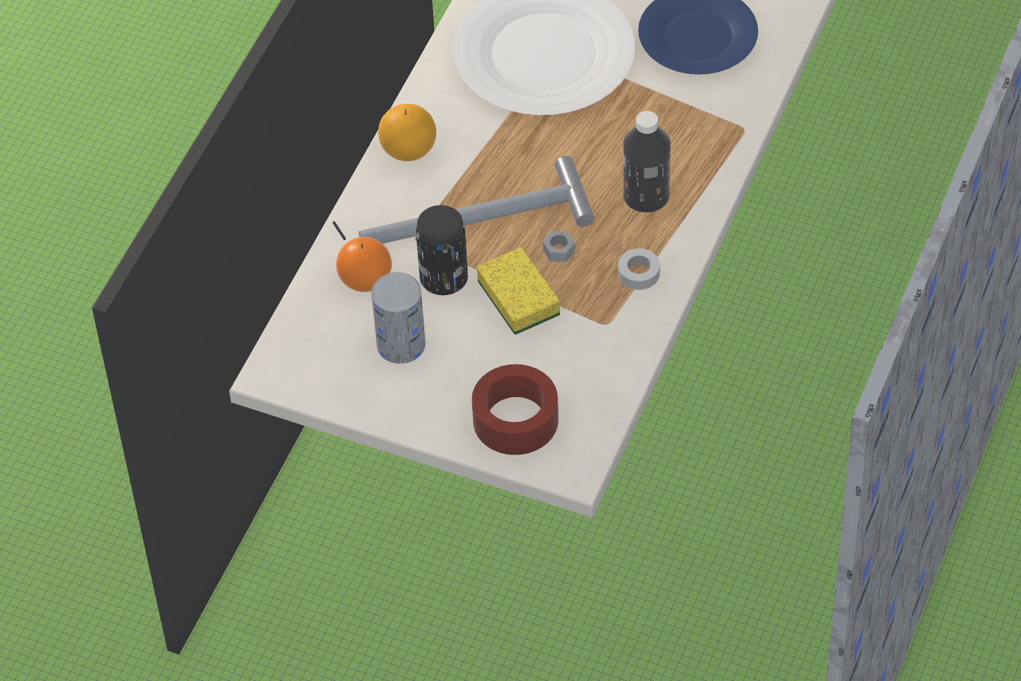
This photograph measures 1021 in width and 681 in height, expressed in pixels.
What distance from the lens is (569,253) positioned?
4275mm

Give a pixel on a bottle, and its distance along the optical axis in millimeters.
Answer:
[646,164], 4247 millimeters

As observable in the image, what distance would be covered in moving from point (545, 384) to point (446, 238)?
0.24 m

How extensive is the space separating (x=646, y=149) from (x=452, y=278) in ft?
1.04

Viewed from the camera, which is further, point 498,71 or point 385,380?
point 498,71

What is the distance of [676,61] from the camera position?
4484 mm

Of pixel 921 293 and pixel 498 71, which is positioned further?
pixel 498 71

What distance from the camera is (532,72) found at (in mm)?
4488

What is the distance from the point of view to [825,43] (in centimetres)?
553.1

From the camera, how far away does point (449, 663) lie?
4771mm

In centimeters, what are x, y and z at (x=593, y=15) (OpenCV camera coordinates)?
(12.1, -47.5, 454.5)

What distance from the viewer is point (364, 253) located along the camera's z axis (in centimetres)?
420.9

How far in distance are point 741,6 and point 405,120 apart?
21.75 inches

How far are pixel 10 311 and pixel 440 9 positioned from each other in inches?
38.59

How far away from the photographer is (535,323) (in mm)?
4208

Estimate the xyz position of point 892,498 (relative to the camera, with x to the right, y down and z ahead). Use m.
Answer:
(0.499, 0.207, 4.062)

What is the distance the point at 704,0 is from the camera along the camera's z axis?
4557 millimetres
